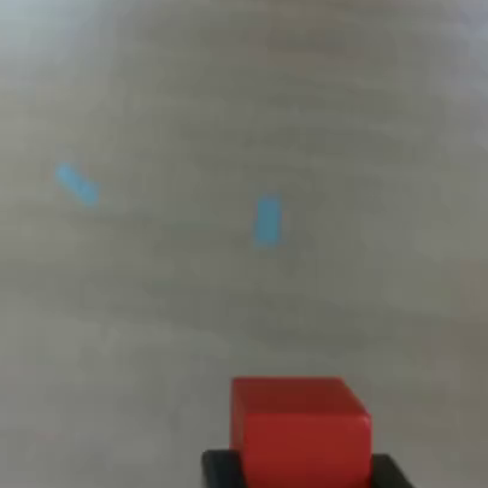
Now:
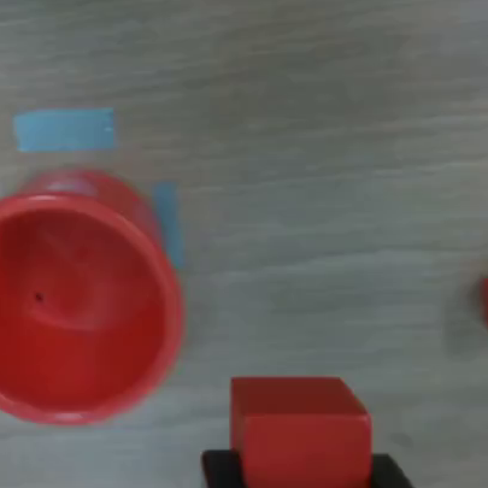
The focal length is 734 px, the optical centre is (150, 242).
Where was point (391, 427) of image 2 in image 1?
out of view
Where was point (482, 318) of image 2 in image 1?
out of view
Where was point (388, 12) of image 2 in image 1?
[14, 419]
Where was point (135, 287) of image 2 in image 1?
out of view
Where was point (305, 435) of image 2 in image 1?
moved
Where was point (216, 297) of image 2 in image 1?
out of view
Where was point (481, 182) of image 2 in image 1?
out of view
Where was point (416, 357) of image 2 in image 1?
out of view
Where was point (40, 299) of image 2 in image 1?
out of view
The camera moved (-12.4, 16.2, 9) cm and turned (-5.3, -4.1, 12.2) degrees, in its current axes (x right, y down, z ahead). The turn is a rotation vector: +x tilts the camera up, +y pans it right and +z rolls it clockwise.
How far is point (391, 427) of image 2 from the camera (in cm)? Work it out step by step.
Same point in image 1: out of view, so can't triangulate
Depth ≈ 37.1 cm
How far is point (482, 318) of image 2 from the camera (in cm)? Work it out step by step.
Same point in image 1: out of view, so can't triangulate
Depth ≈ 35.0 cm
